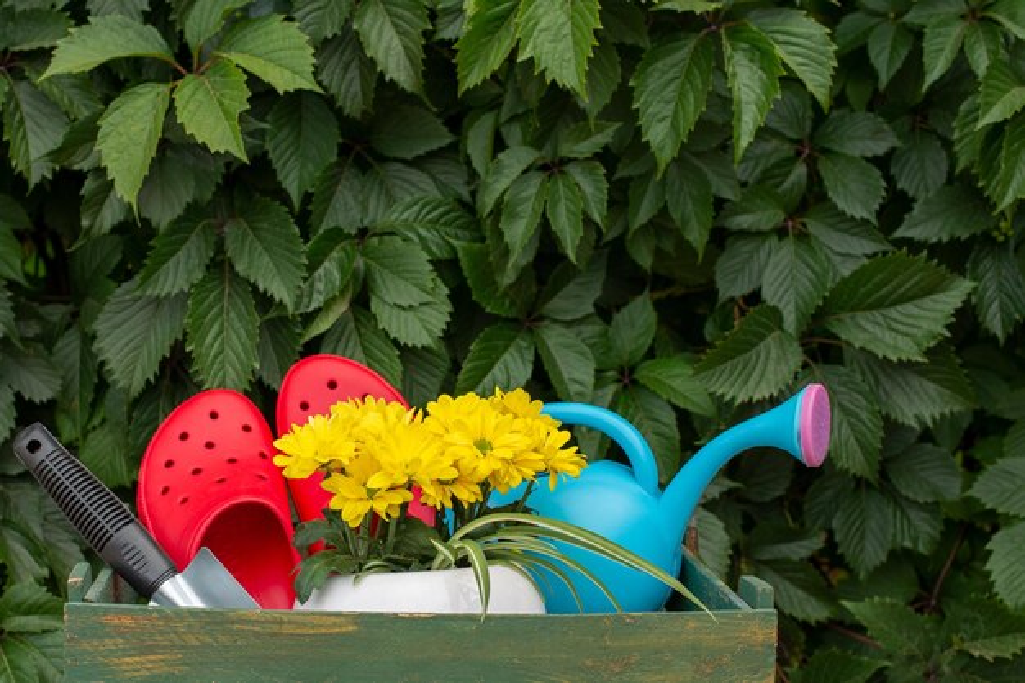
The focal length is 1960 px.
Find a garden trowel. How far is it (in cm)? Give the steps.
Location: (125, 531)
Edge pixels: (13, 443), (256, 606)
Apparent size = sqrt((256 - 13)**2 + (606 - 443)**2) = 293 px
Actual size ~ 21.6 cm
Depth = focal length * actual size / apparent size = 1960 * 21.6 / 293 = 144.5 cm
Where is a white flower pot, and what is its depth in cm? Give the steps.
Location: (426, 592)
Edge pixels: (295, 605), (537, 592)
Apparent size = sqrt((537 - 295)**2 + (605 - 592)**2) = 242 px
Actual size ~ 17.0 cm
Depth = focal length * actual size / apparent size = 1960 * 17.0 / 242 = 137.7 cm
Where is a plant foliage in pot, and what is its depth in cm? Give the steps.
Location: (459, 498)
Edge pixels: (285, 475), (691, 593)
Apparent size = sqrt((691 - 285)**2 + (593 - 475)**2) = 423 px
Actual size ~ 30.0 cm
Depth = focal length * actual size / apparent size = 1960 * 30.0 / 423 = 139.0 cm
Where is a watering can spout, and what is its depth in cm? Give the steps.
Location: (757, 431)
Edge pixels: (659, 505), (827, 403)
Apparent size = sqrt((827 - 659)**2 + (505 - 403)**2) = 197 px
Actual size ~ 14.7 cm
Depth = focal length * actual size / apparent size = 1960 * 14.7 / 197 = 146.3 cm
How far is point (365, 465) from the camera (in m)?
1.366
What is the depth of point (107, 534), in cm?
144.5
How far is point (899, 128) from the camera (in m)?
2.061
